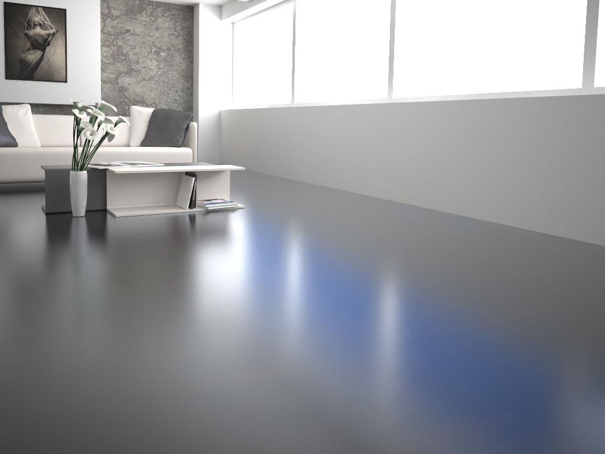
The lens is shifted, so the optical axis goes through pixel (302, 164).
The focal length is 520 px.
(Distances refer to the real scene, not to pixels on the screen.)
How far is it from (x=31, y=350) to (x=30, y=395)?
27cm

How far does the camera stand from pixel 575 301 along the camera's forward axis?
200 cm

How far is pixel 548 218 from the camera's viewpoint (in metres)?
3.30

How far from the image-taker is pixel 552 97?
10.7 feet

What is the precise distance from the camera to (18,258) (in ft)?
8.03

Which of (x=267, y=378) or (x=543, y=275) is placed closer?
(x=267, y=378)

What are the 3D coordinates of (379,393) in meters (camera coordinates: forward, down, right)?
(1.28, 0.56, 0.19)

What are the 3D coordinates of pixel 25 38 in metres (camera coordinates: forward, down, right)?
(6.92, -1.68, -3.69)

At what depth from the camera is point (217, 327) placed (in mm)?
1677

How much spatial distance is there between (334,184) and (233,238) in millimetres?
2603

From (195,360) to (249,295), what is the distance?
560 mm

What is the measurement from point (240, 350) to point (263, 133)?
5.52 meters

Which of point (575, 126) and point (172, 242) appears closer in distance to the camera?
point (172, 242)

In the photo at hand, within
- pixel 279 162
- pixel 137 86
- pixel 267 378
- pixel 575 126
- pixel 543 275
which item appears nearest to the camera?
pixel 267 378

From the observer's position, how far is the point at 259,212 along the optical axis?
152 inches

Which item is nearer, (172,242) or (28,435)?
(28,435)

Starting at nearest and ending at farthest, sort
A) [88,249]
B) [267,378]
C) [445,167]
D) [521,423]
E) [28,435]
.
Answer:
1. [28,435]
2. [521,423]
3. [267,378]
4. [88,249]
5. [445,167]

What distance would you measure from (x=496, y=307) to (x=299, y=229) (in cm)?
154

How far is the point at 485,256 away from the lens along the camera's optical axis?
2.68 metres

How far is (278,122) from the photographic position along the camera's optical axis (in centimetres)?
655

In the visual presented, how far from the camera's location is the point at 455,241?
3027 mm

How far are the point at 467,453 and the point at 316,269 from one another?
4.42 ft

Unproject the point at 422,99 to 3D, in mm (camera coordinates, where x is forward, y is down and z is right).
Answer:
(4580, -571, 1053)
